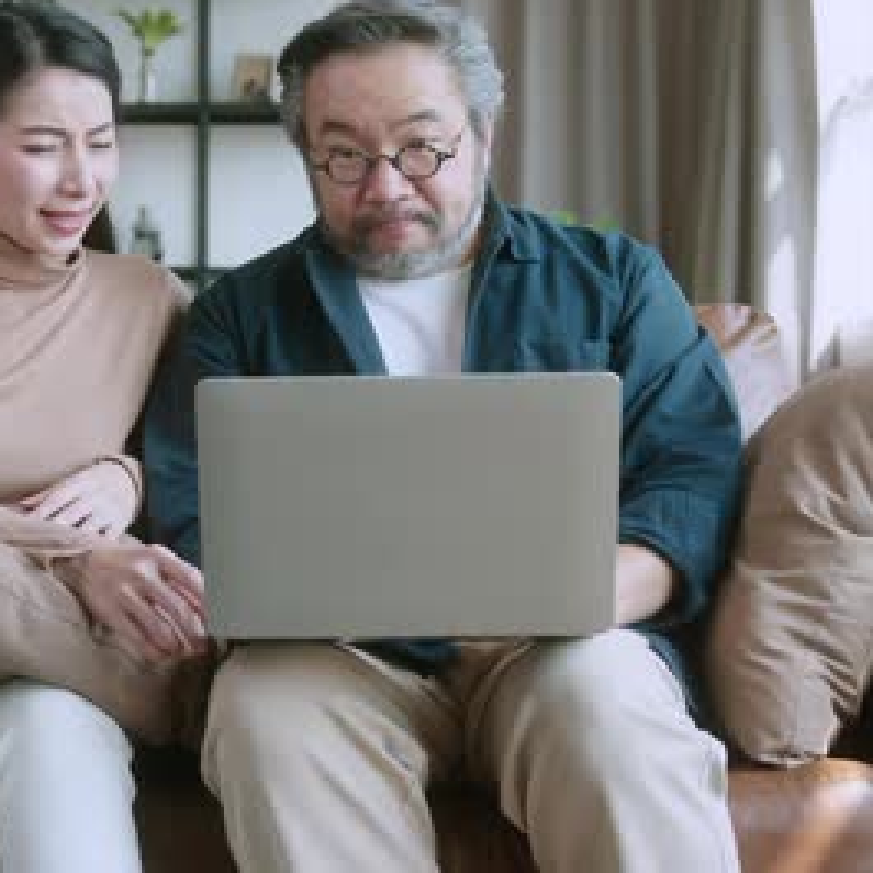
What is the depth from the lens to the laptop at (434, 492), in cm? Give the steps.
Opposite edges: (199, 511), (618, 505)
True size parallel to the image plane ≈ 32.4 cm
Size in pixels = √((618 − 199)² + (511 − 505)²) = 419 px
Focal length ≈ 1920 px
Distance from the camera = focal length × true size / size in pixels = 1920 × 32.4 / 419 = 148.5 cm
